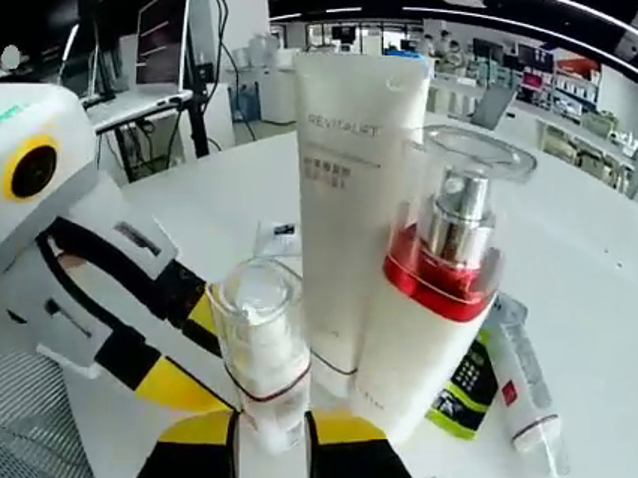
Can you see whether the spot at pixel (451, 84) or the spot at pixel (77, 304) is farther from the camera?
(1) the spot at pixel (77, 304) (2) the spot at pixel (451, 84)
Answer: 2
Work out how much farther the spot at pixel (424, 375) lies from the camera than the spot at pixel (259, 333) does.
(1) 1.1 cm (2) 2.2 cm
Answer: 2
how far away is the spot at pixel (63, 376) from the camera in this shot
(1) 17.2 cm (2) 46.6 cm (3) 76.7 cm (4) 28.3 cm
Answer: 1
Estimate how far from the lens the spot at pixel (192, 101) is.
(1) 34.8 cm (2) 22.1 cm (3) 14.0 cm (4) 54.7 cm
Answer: 4
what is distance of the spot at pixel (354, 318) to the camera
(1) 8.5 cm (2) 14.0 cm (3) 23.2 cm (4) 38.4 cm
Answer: 2
